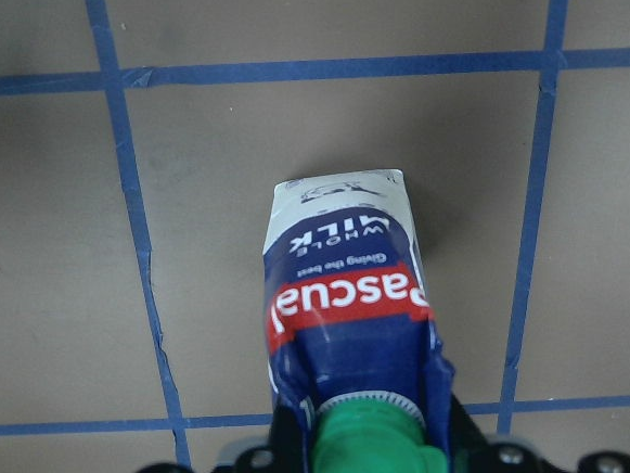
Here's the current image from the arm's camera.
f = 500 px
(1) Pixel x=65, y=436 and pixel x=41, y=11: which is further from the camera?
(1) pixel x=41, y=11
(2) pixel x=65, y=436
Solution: (2) pixel x=65, y=436
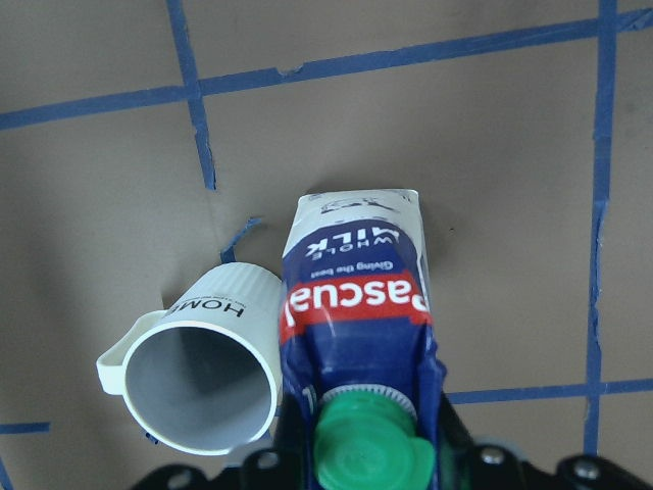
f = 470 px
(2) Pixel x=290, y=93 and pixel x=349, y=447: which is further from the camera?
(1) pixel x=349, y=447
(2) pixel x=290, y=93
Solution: (2) pixel x=290, y=93
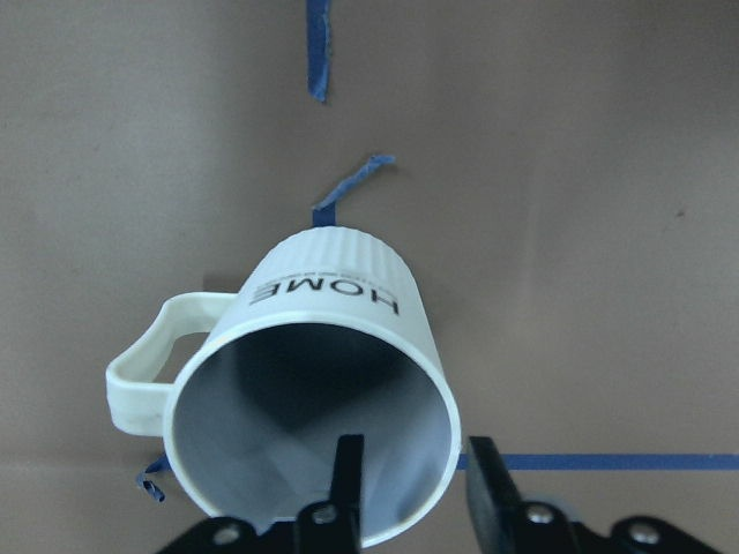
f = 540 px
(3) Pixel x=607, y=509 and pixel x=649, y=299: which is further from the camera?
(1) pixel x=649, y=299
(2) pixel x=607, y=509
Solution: (2) pixel x=607, y=509
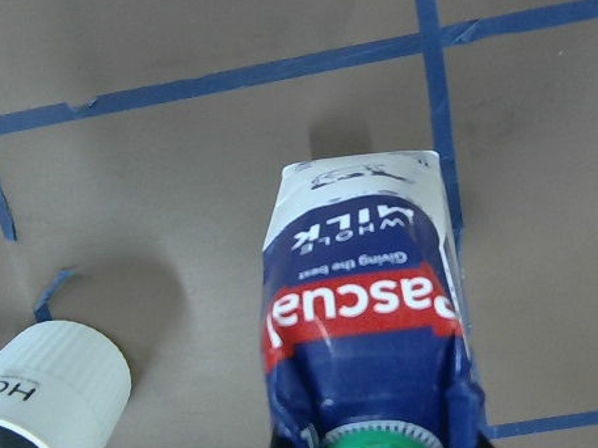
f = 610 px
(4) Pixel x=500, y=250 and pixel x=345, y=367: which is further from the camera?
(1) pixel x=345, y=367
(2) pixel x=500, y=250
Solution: (2) pixel x=500, y=250
